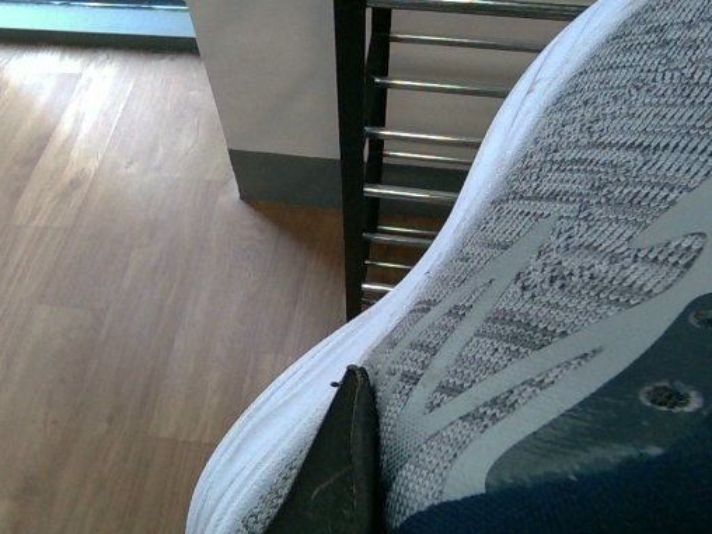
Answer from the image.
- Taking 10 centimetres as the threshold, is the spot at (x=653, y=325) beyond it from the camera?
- no
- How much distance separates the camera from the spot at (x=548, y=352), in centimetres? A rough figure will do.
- It's 8 centimetres away.
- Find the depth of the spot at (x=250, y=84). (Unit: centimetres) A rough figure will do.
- Estimated at 60 centimetres.
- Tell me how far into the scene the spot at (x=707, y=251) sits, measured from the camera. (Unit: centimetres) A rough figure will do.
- Close to 8 centimetres.
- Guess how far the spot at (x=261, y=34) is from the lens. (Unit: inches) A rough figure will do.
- Depth: 21 inches.
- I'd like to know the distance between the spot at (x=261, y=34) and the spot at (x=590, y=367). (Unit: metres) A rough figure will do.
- Approximately 0.54 metres.
